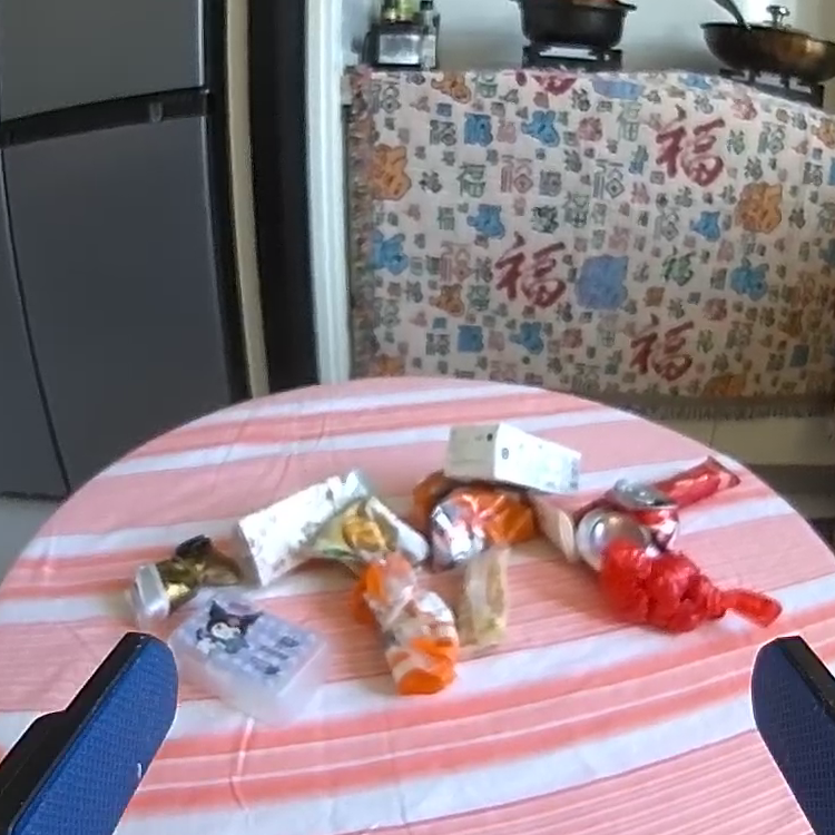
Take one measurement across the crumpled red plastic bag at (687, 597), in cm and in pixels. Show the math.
True span ≈ 4.9 cm
Edges: (677, 633), (697, 563)
Span in pixels = √((697 − 677)² + (633 − 563)²) = 73 px
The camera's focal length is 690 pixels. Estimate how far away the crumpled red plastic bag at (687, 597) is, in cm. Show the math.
Distance = focal length × true span ÷ span in pixels = 690 × 4.9 ÷ 73 = 46.3 cm
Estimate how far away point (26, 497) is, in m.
1.342
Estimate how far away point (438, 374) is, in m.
1.210
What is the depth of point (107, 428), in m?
1.207
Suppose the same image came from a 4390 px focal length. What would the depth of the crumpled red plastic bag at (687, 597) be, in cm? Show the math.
Distance = focal length × true span ÷ span in pixels = 4390 × 4.9 ÷ 73 = 294.7 cm
